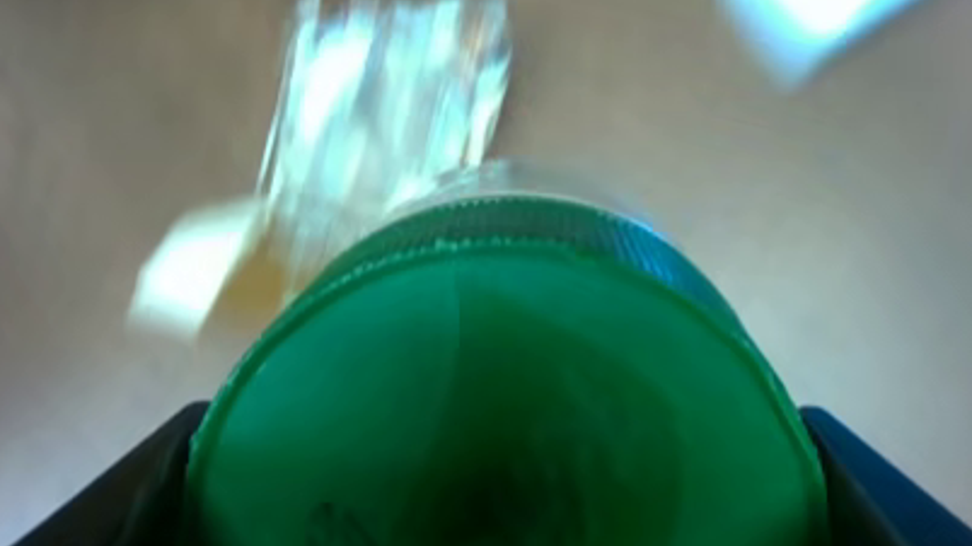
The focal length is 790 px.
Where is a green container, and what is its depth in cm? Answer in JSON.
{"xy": [501, 428], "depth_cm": 7.3}
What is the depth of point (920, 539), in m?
0.06
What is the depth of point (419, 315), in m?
0.07
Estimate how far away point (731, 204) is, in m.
0.44
